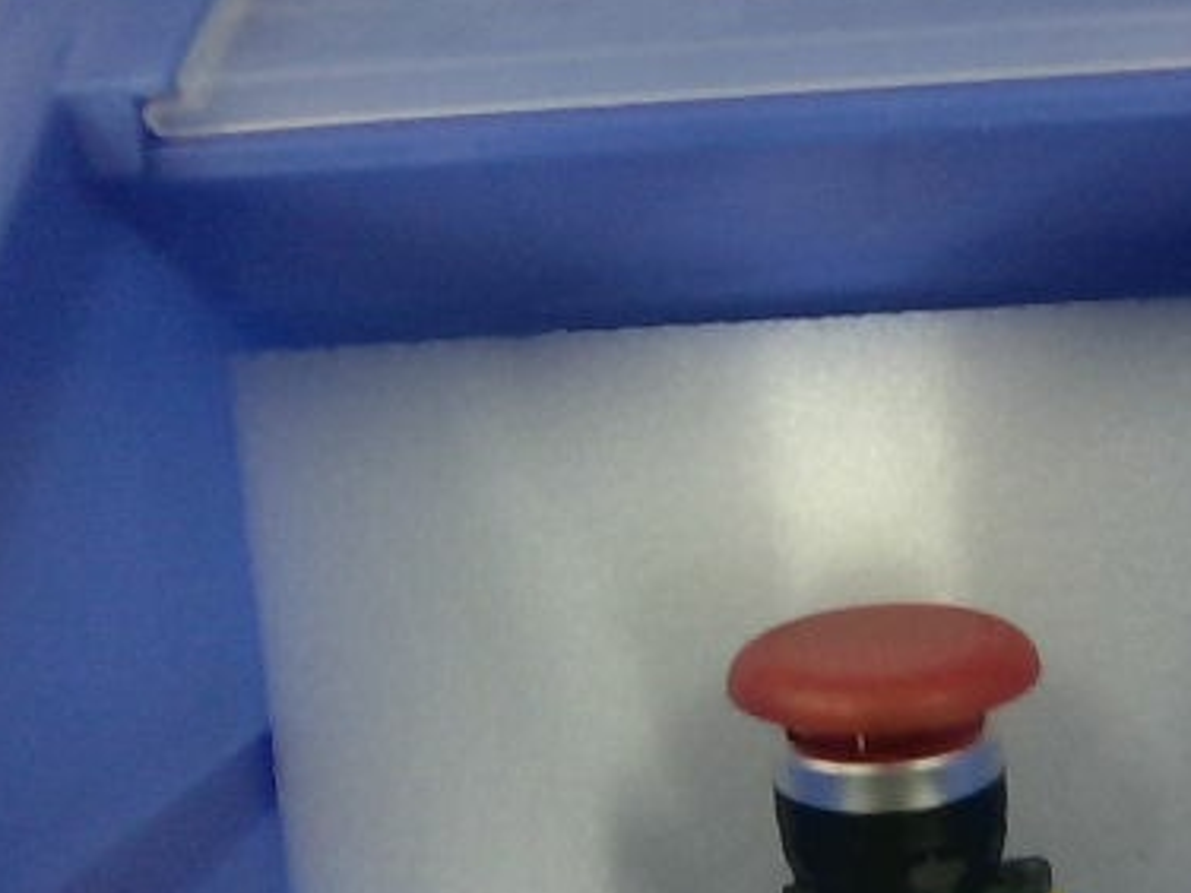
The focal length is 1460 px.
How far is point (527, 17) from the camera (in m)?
0.17
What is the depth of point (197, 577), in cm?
19.0
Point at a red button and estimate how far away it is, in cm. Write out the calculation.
Location: (891, 679)
Endpoints: (730, 680), (1034, 680)
Size in the image = 1034 - 730 = 304 px
True size ≈ 4.0 cm
Distance from the camera = focal length · true size / size in the image = 1460 · 4.0 / 304 = 19.2 cm
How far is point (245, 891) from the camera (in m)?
0.20
